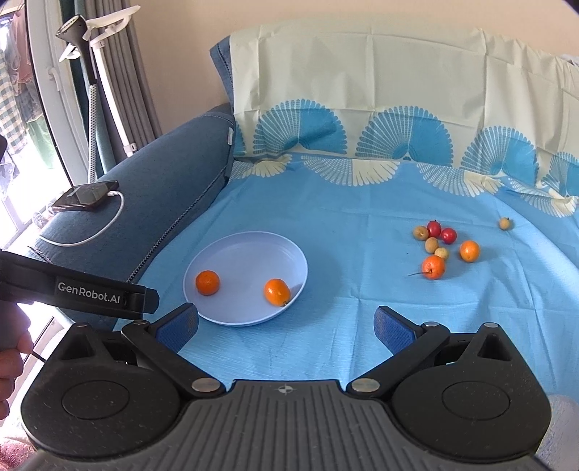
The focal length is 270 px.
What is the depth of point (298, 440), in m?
0.041
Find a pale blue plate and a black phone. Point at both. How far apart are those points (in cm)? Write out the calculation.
Pale blue plate: pixel (244, 259), depth: about 46.6 cm
Black phone: pixel (87, 196), depth: about 38.1 cm
Difference across the image: about 30.1 cm
Depth difference = 46.6 - 38.1 = 8.5 cm
Distance = sqrt(difference across the image^2 + depth difference^2) = sqrt(30.1^2 + 8.5^2) = 31.3 cm
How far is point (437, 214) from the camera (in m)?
0.511
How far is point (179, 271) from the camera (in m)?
0.455
